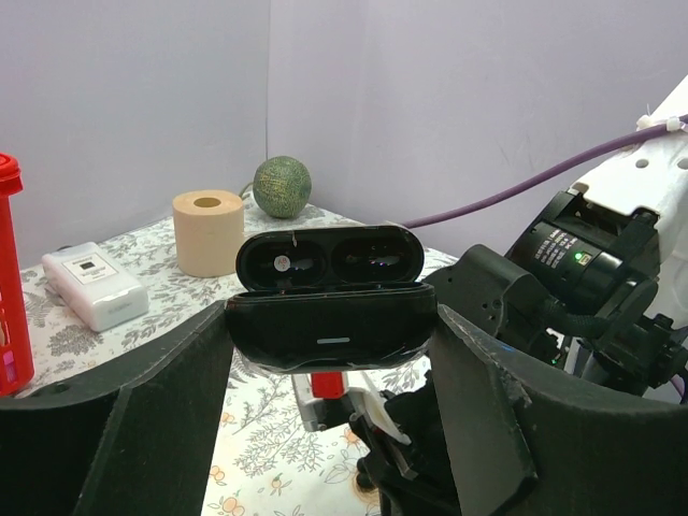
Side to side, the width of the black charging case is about 2.5 inches.
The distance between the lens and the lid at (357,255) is 5.9 inches.
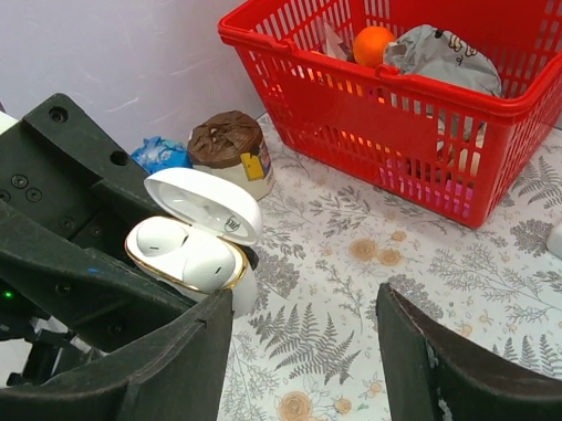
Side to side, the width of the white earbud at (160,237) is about 0.7 inches.
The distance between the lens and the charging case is 6.2 inches.
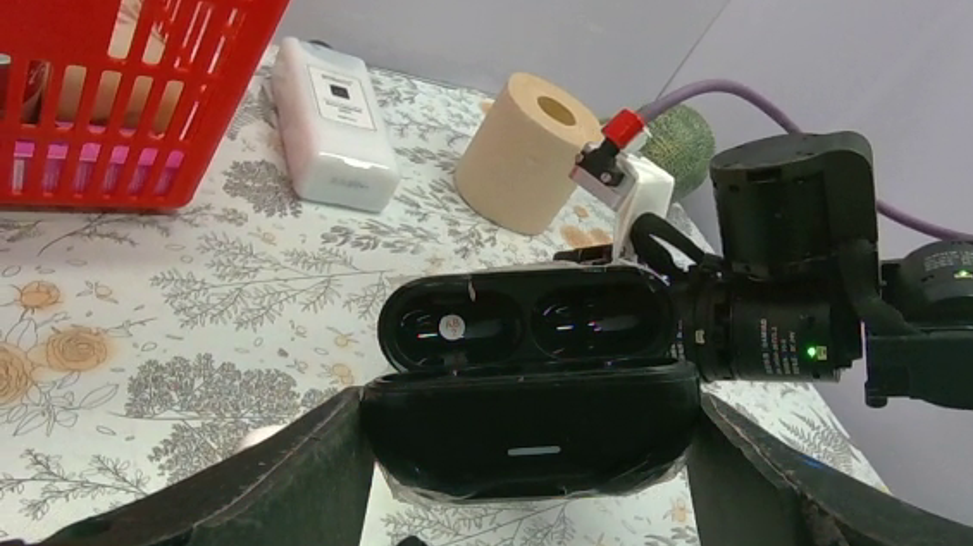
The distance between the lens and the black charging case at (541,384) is 5.0 inches.
